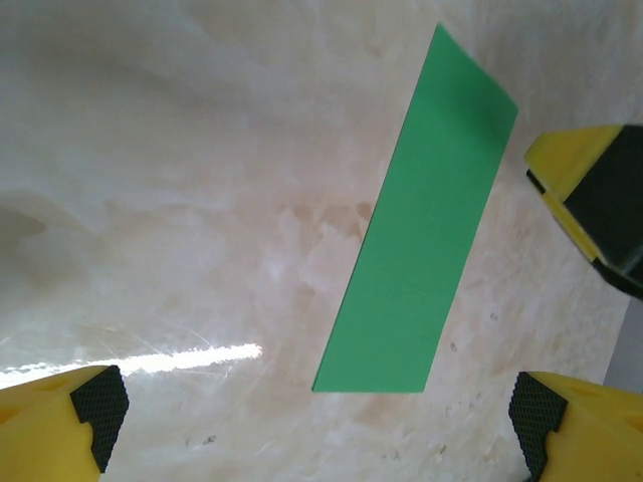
How far does the camera sit from the paper at pixel (427, 221)? Roughly is fine. -> around 22 centimetres
How far does the camera sit from the spot at (413, 151)? Roughly is fine. -> around 20 centimetres
How far does the camera sit from the spot at (315, 152)? Roughly is fine. -> around 16 centimetres
How far does the camera sit from the spot at (407, 324)? Roughly is fine. -> around 23 centimetres
How far does the camera sit from the spot at (288, 318)? Roughly is fine. -> around 18 centimetres
How far does the camera sit from the spot at (44, 173)? Roughly is fine. -> around 11 centimetres
What's the depth of the spot at (474, 318) in this frame? Roughly is fine. -> around 29 centimetres
Give the depth of the spot at (478, 243) relative to the camera. Roughly is fine. -> around 26 centimetres
